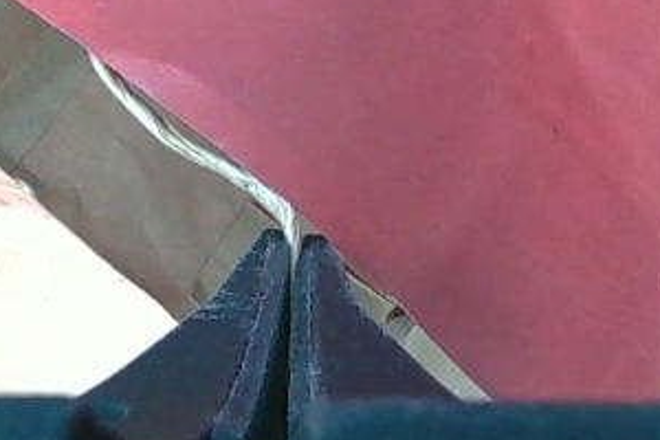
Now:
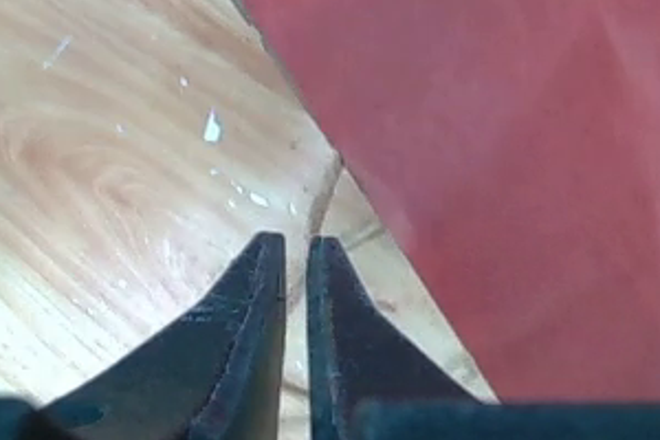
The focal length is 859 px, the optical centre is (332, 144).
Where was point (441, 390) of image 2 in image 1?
on the gripper
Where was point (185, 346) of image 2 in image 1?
on the gripper
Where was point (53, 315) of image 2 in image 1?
out of view
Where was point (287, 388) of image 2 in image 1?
moved
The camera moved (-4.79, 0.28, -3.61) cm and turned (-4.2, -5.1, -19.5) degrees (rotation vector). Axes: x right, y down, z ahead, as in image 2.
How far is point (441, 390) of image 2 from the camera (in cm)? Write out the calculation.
Match in image 1: it moves with the camera, so can't triangulate
Estimated depth ≈ 8.8 cm
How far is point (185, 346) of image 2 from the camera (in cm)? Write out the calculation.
Match in image 1: it moves with the camera, so can't triangulate
Estimated depth ≈ 9.4 cm
